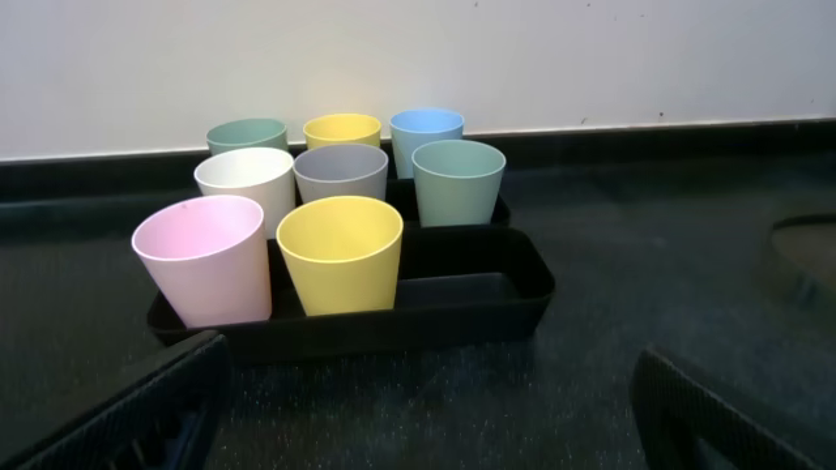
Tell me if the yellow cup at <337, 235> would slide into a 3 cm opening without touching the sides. no
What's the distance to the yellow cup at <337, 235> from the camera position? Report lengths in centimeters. 29.9 cm
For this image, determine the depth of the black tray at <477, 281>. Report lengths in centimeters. 34.3 cm
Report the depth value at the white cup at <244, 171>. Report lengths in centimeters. 35.7 cm
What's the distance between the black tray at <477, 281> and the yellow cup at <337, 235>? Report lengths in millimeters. 120 mm
